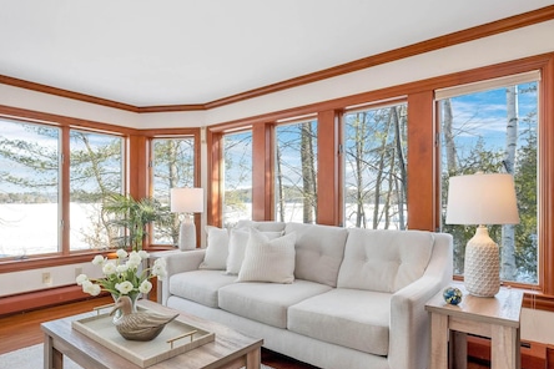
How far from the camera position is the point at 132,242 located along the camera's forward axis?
4406mm

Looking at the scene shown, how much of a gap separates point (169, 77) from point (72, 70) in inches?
34.4

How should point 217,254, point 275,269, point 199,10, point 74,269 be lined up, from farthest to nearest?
point 74,269, point 217,254, point 275,269, point 199,10

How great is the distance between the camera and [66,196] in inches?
164

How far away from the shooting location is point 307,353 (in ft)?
7.31

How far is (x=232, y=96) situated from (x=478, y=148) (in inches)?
107

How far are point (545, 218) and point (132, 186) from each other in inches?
170

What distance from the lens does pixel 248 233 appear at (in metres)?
3.14

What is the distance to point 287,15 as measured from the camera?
97.1 inches

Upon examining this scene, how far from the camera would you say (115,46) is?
2.96m

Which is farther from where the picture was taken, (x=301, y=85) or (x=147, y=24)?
(x=301, y=85)

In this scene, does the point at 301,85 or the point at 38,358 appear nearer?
the point at 38,358

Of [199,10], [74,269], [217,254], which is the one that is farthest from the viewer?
[74,269]

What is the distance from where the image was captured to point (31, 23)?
255cm

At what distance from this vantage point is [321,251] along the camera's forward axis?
2983 millimetres

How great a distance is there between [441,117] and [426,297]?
1.57 metres

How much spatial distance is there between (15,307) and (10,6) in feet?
9.21

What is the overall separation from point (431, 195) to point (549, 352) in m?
1.27

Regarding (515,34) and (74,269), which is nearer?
(515,34)

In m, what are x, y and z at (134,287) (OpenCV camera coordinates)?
(-0.73, 0.53, 1.85)

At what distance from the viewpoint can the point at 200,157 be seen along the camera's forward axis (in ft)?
15.5

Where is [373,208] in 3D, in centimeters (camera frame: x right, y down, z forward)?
(89, 23, 331)

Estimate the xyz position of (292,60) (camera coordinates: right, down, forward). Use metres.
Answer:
(0.14, -1.11, 3.28)
